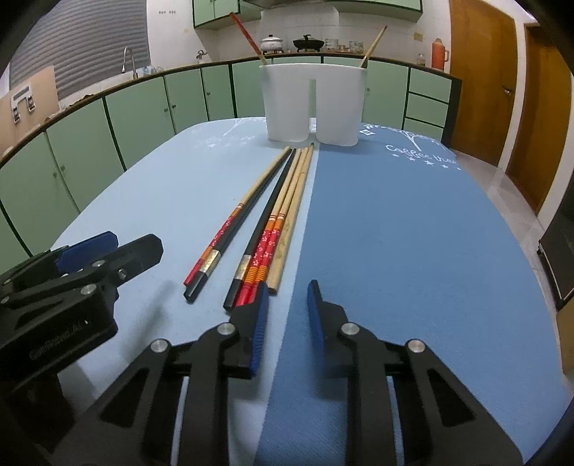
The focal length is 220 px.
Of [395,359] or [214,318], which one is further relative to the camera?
[214,318]

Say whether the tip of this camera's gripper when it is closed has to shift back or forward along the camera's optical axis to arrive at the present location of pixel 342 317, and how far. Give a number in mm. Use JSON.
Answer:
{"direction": "back", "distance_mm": 40}

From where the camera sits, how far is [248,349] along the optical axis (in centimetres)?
7.0

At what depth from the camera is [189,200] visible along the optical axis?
20.7 cm

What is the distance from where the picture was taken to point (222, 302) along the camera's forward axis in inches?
4.89

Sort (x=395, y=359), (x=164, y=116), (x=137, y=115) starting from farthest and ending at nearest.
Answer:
1. (x=164, y=116)
2. (x=137, y=115)
3. (x=395, y=359)

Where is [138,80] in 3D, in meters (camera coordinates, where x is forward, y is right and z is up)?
(0.907, -0.978, 1.009)

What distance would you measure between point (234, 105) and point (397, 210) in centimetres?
230.6

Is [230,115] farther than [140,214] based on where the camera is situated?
Yes

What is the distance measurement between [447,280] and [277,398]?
5.32 inches

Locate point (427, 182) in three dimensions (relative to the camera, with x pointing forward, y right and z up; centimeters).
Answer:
(22.2, 16.8, 6.2)

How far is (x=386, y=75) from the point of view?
1.279 m

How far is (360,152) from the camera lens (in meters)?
0.279

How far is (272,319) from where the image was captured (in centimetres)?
11.6

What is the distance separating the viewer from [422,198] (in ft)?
0.648

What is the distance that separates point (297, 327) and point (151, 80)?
1.689 meters

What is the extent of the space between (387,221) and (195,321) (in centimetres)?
16.4

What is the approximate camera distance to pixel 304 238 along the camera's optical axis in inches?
6.37

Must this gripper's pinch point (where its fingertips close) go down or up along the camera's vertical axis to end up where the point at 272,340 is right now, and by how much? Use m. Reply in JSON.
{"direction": "down", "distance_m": 0.020}

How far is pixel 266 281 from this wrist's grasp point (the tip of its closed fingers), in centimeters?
1.6

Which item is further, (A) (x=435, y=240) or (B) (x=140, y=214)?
(B) (x=140, y=214)

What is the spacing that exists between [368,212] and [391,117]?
72.12 inches

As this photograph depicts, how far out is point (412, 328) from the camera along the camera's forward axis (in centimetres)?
10.4

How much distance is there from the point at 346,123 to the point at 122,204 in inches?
12.57

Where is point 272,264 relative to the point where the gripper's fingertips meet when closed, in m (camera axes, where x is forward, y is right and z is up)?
(0.011, -0.011, 0.017)

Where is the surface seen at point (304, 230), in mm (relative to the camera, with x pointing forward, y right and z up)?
(168, 13, 3)

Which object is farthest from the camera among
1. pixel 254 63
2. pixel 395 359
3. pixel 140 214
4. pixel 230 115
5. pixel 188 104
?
pixel 230 115
